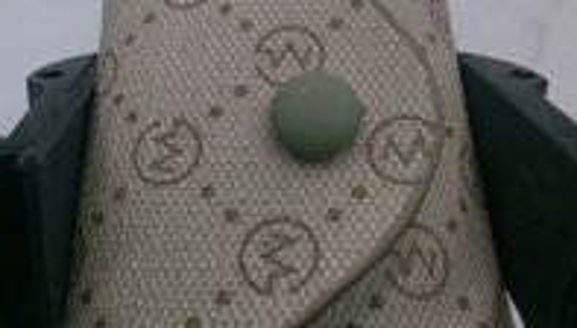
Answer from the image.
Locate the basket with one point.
No basket in this image

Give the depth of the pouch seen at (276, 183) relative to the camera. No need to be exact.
~7cm

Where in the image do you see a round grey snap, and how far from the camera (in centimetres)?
(311, 121), 6cm

